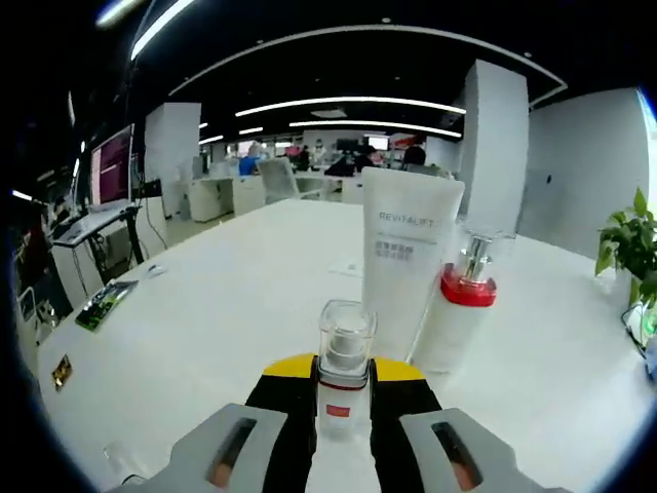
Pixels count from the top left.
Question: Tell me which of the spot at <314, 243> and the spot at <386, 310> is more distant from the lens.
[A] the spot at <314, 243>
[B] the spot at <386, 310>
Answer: A

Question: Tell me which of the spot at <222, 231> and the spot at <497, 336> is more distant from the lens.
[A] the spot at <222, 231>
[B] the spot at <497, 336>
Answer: A

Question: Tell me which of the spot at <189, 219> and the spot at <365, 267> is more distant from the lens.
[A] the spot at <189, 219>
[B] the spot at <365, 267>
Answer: A

